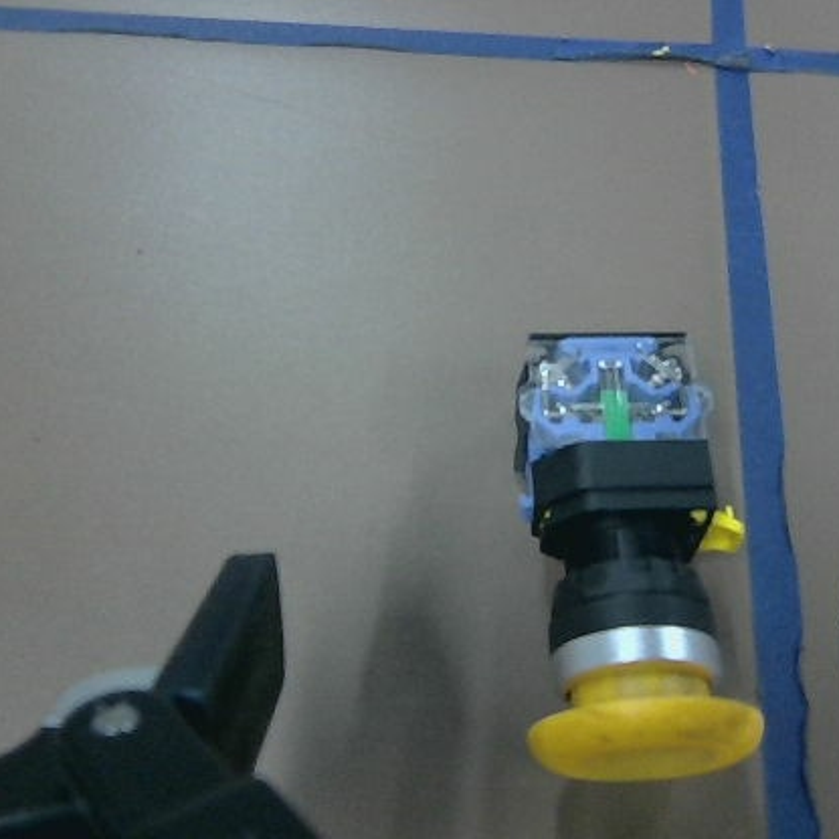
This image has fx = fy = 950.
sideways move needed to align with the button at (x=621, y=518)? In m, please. Right 0.011 m
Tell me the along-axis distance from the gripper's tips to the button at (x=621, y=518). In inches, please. 0.5 in
